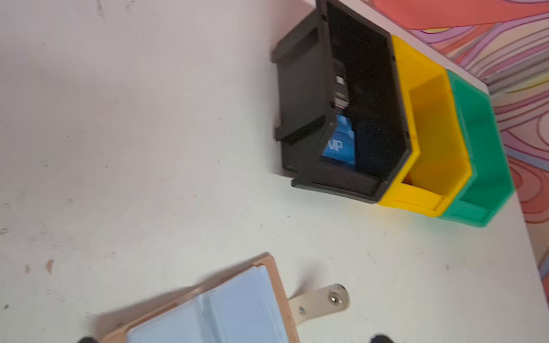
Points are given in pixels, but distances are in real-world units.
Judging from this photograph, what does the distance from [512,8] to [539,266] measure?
463 millimetres

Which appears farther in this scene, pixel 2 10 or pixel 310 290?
pixel 310 290

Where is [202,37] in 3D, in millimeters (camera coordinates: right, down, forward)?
(-73, -125, 342)

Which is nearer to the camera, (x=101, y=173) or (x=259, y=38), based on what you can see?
(x=101, y=173)

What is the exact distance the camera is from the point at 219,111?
329mm

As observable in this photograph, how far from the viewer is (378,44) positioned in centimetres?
42.1

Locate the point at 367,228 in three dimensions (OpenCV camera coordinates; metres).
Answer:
(0.104, 0.060, 0.422)

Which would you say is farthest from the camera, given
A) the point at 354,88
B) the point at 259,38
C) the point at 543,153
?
the point at 543,153

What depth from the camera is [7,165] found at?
20.7 cm

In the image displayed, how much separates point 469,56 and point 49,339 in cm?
88.0

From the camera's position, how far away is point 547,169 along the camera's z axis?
0.78 m

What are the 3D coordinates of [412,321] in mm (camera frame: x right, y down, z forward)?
(154, 159, 428)

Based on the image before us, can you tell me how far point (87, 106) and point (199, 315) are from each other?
0.548ft

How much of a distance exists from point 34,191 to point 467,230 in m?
0.58

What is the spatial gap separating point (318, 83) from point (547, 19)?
63.1cm

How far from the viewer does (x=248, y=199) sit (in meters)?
0.32

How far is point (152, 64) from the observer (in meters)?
0.30

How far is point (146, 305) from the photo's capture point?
24.2 centimetres

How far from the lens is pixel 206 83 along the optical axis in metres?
0.33

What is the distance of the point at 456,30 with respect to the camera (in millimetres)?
731

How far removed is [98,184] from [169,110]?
87 millimetres

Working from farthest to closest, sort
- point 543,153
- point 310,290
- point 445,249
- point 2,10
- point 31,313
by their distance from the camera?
point 543,153, point 445,249, point 310,290, point 2,10, point 31,313

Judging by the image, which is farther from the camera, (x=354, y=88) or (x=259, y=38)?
(x=354, y=88)
